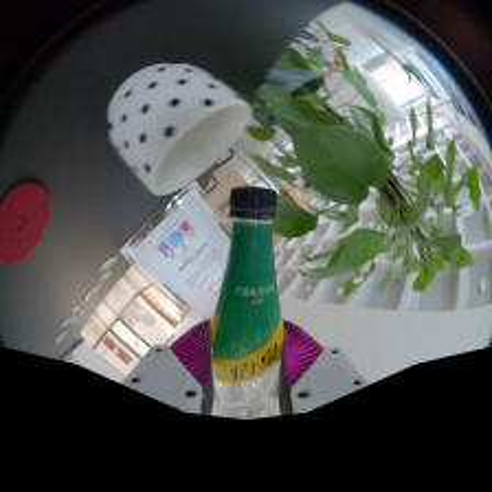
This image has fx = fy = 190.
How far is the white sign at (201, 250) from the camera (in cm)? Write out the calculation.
Actual size ≈ 19.8 cm
Opposite edges: (169, 286), (221, 229)
Apparent size = √((221 - 169)² + (286 - 229)²) = 77 px
Distance from the camera = focal length × actual size / apparent size = 190 × 19.8 / 77 = 48.9 cm
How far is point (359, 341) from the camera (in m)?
2.106
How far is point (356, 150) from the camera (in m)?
0.296
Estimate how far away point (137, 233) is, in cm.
38.4
